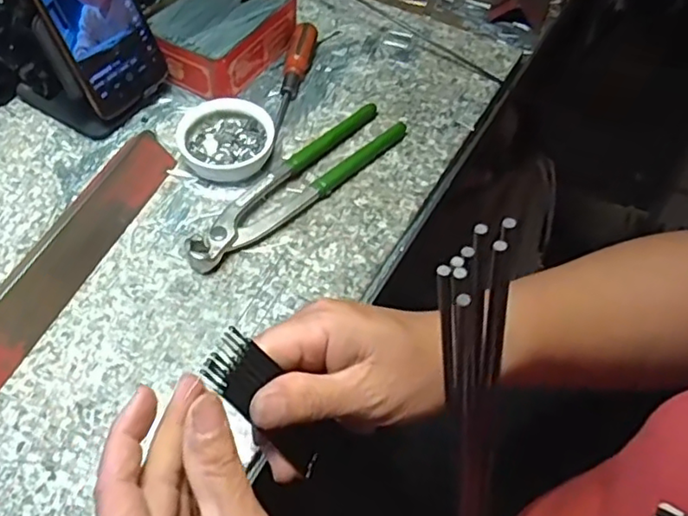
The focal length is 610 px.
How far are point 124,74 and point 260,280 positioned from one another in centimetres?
20.7

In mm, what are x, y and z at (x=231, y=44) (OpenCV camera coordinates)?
(-97, -183, 498)

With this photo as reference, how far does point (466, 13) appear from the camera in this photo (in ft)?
2.088

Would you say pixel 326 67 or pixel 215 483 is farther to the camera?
pixel 326 67

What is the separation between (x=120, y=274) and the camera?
40.2 centimetres

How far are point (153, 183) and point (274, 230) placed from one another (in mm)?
103

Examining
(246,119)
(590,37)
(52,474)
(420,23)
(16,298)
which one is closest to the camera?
(52,474)

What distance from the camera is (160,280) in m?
0.402

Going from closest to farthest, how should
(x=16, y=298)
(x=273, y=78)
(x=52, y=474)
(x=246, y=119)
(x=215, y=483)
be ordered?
(x=215, y=483), (x=52, y=474), (x=16, y=298), (x=246, y=119), (x=273, y=78)

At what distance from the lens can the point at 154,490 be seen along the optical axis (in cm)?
24.5

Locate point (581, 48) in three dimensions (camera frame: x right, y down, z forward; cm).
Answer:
(58.2, -53.2, 159.7)

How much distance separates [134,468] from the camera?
0.235 meters

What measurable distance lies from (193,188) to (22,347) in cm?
16.3

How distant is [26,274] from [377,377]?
238 millimetres

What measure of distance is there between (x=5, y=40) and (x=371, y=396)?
0.440m

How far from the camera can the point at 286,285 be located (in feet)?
1.344

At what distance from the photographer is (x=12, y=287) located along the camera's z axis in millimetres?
367

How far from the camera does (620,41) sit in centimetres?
161.2

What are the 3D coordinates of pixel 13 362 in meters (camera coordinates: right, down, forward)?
(-0.205, 0.065, 0.359)

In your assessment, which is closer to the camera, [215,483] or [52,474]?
[215,483]

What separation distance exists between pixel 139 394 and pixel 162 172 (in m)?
0.243

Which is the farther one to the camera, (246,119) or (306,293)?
(246,119)

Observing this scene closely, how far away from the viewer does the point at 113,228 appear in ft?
1.360
